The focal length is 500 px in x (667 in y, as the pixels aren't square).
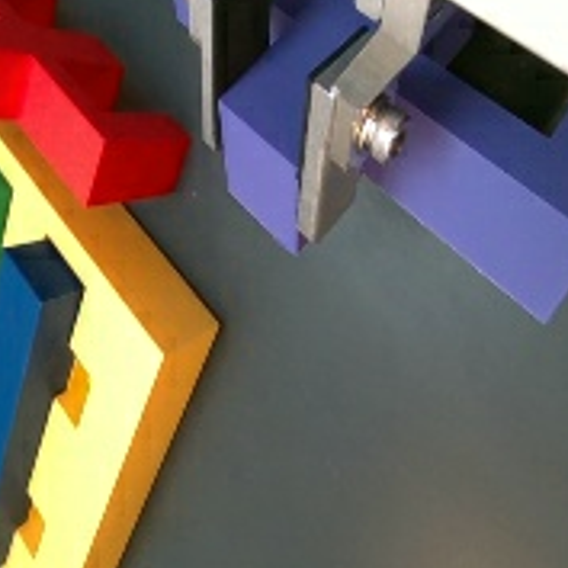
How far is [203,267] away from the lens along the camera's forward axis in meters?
0.300

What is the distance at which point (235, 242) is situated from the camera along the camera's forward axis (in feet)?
0.941

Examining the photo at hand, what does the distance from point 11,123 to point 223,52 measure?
0.758 ft

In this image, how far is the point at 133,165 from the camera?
0.850 feet

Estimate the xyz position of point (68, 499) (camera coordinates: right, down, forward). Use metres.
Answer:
(-0.136, 0.102, 0.311)

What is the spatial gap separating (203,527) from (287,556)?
6.2cm

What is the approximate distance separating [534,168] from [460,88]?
28 mm

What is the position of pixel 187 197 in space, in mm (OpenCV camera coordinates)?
(-58, -39, 299)

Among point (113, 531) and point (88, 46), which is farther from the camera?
point (113, 531)

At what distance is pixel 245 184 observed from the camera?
0.531ft

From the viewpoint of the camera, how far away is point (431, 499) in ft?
0.836

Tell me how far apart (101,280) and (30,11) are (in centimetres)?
15.7

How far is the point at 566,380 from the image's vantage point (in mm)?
219

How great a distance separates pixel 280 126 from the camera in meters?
0.144

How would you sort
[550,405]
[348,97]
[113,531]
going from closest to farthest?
1. [348,97]
2. [550,405]
3. [113,531]

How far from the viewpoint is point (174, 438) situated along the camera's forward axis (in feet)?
1.091

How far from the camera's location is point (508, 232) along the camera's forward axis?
145 millimetres

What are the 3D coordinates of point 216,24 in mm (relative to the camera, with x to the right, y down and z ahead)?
(-18, -53, 135)

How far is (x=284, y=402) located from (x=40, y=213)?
165 millimetres

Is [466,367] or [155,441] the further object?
[155,441]

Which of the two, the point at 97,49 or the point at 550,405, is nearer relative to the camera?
the point at 550,405

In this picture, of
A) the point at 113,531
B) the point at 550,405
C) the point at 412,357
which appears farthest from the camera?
the point at 113,531

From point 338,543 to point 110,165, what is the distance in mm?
196
